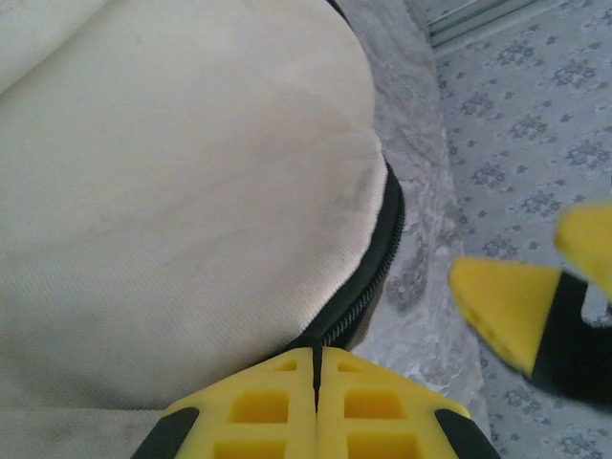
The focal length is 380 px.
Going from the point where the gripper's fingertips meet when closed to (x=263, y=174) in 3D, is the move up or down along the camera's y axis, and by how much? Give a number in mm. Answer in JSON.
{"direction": "up", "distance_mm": 64}

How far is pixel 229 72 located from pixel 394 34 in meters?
0.324

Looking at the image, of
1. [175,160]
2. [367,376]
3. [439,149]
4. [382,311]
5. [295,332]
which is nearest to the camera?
[367,376]

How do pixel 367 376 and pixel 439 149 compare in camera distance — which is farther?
pixel 439 149

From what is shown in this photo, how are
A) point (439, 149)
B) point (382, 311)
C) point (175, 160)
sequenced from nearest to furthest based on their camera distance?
point (175, 160) < point (382, 311) < point (439, 149)

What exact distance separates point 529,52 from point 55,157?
0.624m

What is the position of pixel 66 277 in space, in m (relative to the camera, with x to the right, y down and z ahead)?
(-0.091, 0.018, 0.138)

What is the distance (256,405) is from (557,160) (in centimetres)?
59.2

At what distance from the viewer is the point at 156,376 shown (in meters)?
0.133

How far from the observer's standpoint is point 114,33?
0.551ft

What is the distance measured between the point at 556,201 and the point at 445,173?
0.536 feet

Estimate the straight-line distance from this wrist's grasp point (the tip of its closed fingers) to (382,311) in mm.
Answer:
263

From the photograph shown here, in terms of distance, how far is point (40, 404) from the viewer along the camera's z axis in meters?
0.129

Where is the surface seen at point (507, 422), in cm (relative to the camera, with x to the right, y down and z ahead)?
(30.0, 29.3, 56.6)

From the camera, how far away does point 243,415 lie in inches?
2.81

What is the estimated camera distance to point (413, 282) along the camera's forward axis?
15.79 inches

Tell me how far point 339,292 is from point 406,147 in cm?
33.9

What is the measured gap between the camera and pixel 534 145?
542mm

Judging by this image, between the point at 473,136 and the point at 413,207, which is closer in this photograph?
the point at 413,207

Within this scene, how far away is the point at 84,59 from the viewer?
0.159 metres

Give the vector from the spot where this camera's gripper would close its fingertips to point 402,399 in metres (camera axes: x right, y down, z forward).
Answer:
(0.015, -0.004, -0.025)

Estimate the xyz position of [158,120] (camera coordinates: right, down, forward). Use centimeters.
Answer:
(-7.4, -5.3, 18.1)

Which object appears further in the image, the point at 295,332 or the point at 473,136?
the point at 473,136

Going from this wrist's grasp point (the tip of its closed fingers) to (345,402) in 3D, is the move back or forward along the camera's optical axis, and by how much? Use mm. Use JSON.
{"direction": "back", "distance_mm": 23}

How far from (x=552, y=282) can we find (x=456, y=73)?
0.515 metres

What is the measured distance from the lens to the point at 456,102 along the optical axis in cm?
61.4

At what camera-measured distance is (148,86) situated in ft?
0.587
